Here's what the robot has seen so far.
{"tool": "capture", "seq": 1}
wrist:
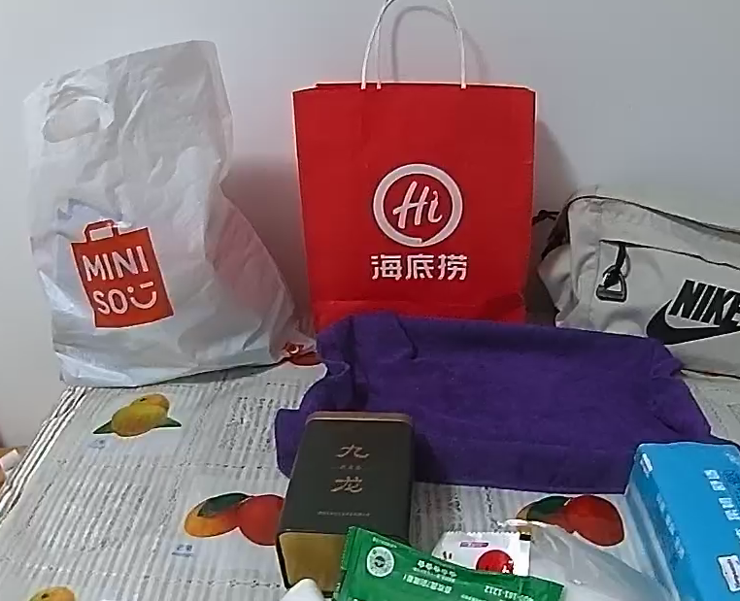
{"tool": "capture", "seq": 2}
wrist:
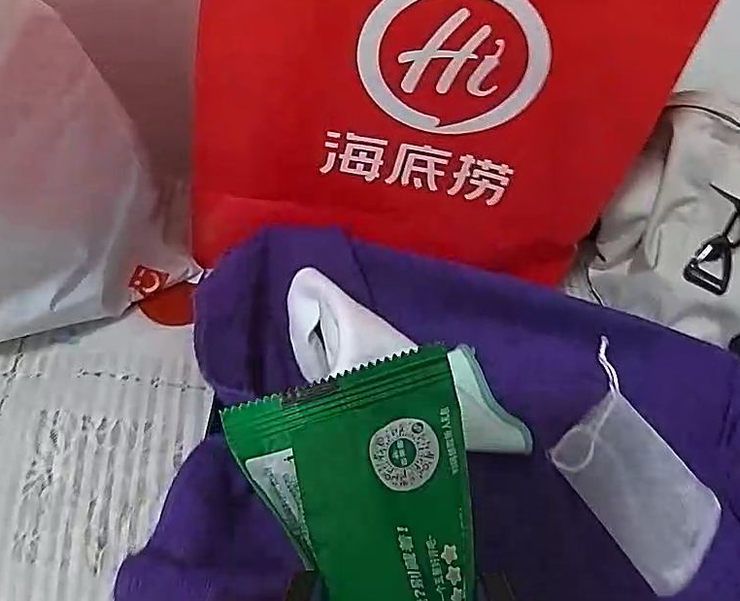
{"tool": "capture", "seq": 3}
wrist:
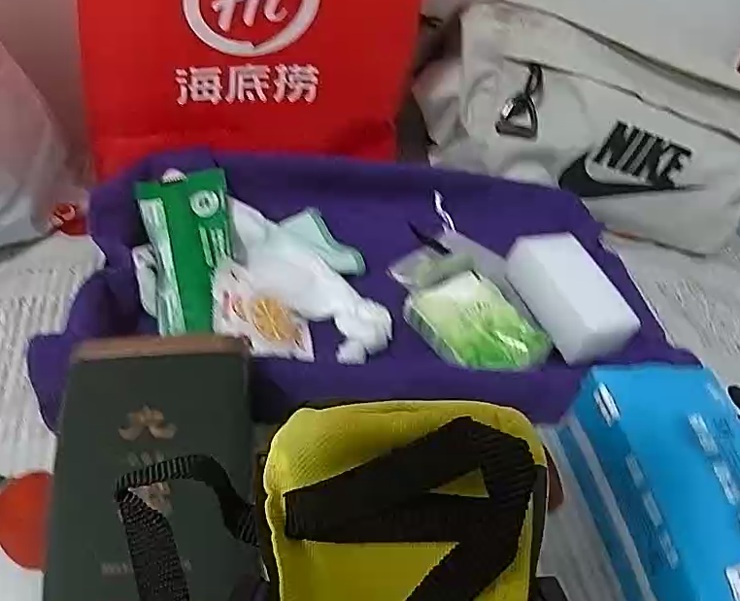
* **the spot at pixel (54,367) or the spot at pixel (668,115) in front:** The spot at pixel (54,367)
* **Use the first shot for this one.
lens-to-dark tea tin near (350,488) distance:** 0.353 m
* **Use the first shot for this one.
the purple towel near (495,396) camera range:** 0.542 m
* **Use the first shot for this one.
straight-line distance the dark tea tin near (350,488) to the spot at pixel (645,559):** 0.219 m
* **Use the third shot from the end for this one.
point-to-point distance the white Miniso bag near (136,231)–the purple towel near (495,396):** 0.358 m
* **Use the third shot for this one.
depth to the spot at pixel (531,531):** 0.105 m
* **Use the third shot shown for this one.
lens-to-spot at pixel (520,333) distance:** 0.332 m
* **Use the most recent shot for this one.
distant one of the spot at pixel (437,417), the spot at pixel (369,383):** The spot at pixel (369,383)
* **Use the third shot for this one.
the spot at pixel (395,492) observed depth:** 0.111 m
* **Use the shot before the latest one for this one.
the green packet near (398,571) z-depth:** 0.109 m
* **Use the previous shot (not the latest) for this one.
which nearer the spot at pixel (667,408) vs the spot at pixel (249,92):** The spot at pixel (249,92)
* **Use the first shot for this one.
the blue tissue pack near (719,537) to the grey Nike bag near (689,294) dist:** 0.335 m
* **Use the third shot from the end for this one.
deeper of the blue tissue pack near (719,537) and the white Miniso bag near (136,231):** The white Miniso bag
